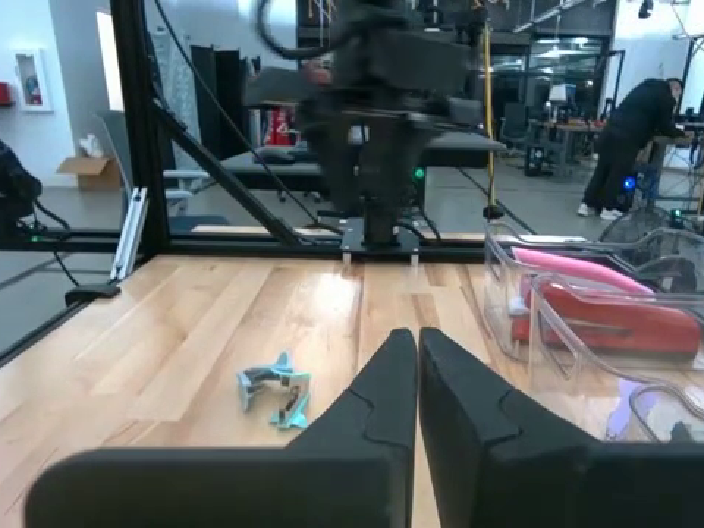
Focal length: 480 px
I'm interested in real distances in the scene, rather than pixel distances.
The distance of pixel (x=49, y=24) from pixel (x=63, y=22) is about 13.8 cm.
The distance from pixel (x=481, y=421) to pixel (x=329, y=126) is 29.8 cm.
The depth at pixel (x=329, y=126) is 33.6 cm.
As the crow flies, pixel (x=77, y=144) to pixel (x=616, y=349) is 599.4 cm.
